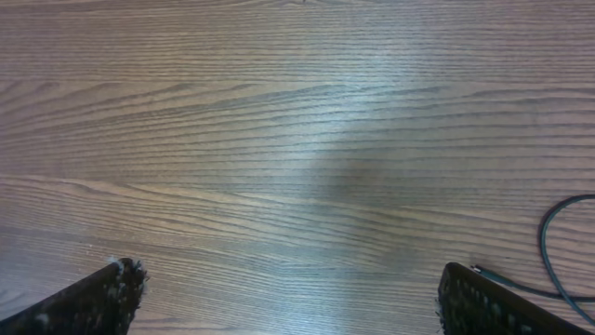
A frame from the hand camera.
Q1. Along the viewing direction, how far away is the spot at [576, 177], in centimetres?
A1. 27.5

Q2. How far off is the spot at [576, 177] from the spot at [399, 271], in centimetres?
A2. 18.5

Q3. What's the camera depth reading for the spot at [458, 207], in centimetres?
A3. 29.7

